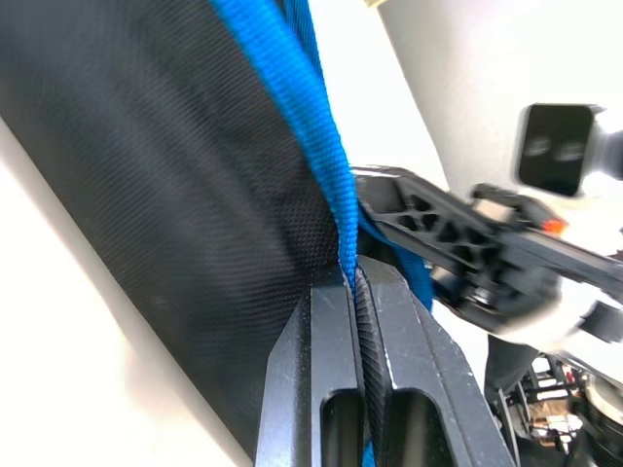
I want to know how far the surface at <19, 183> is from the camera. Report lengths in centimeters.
It's 11.4 cm away.
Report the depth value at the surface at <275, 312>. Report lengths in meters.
About 0.099 m.
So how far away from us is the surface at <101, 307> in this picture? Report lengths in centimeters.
12.0 cm from the camera.
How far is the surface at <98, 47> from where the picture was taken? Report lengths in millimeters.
I'd say 90 mm.
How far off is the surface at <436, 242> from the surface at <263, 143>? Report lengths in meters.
roughly 0.093 m
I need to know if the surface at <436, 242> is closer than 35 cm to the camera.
Yes
